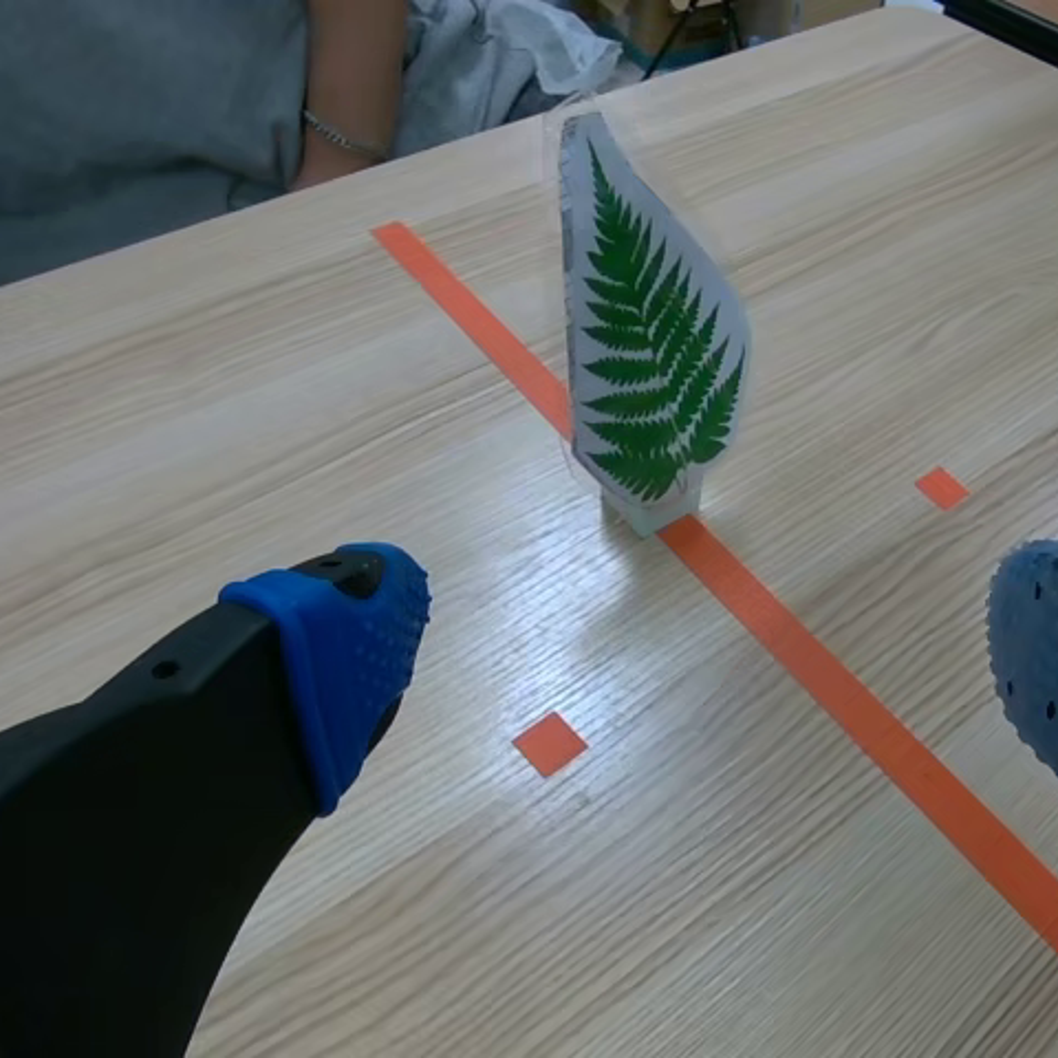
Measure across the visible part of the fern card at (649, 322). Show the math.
Actual size ~ 6.5 cm
Edge pixels: (569, 326), (745, 318)
Size in pixels = sqrt((745 - 569)**2 + (326 - 318)**2) = 176 px
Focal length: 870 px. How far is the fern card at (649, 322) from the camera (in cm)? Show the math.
Distance from the camera = focal length * actual size / size in pixels = 870 * 6.5 / 176 = 32.1 cm
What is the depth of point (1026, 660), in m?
0.109
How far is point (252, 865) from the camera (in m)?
0.087
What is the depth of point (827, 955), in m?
0.276
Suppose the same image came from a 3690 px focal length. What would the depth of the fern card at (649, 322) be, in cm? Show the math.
Distance from the camera = focal length * actual size / size in pixels = 3690 * 6.5 / 176 = 136.3 cm
